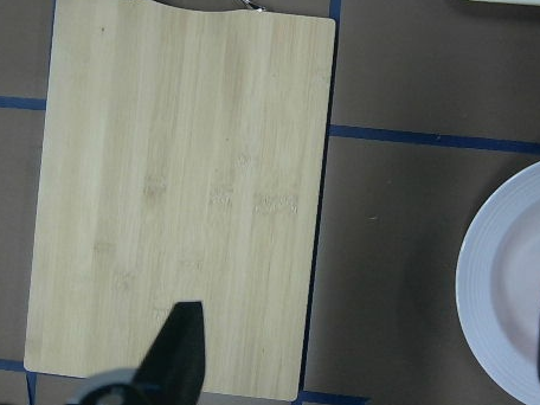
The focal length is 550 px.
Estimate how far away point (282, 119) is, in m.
0.47
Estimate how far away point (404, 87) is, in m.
0.48
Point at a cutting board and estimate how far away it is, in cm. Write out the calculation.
Pixel: (185, 120)
Edge pixels: (40, 182), (316, 210)
Size in the image = sqrt((316 - 40)^2 + (210 - 182)^2) = 277 px
Actual size: about 24.2 cm
Depth = focal length * actual size / size in the image = 550 * 24.2 / 277 = 48.1 cm
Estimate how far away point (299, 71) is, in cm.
47.0
